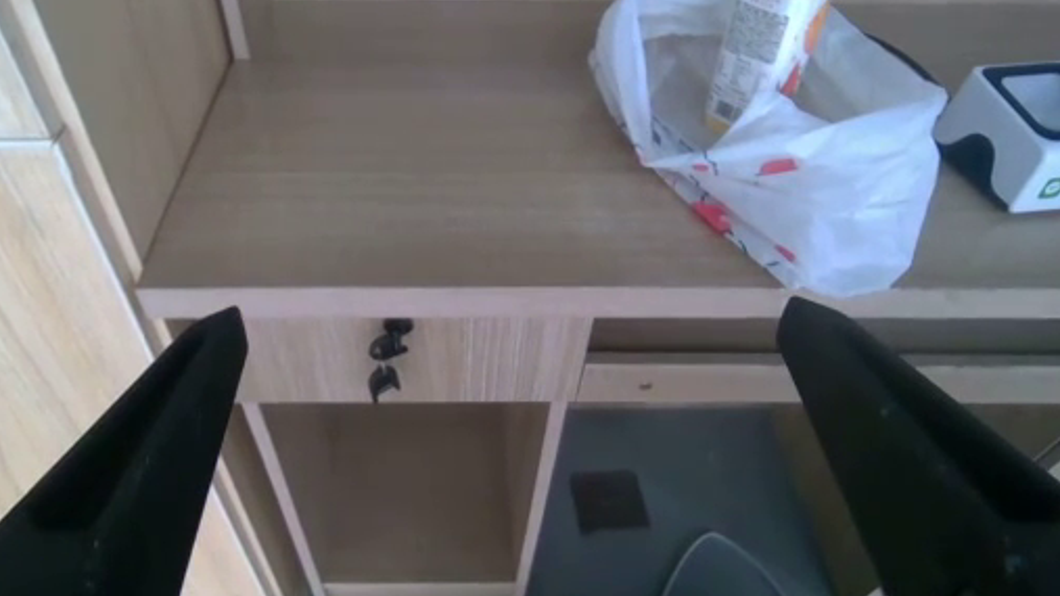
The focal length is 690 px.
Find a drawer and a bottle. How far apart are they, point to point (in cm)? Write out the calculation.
Drawer: at (475, 360), depth ~ 54.5 cm
Bottle: at (776, 21), depth ~ 51.4 cm
Gap across the image ~ 34.2 cm
Depth gap = 54.5 - 51.4 = 3.1 cm
Distance = sqrt(gap across the image**2 + depth gap**2) = sqrt(34.2**2 + 3.1**2) = 34.3 cm
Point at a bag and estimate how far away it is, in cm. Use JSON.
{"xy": [810, 185], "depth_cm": 44.0}
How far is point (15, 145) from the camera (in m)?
0.387
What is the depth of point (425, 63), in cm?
67.1
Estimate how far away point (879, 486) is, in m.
0.099
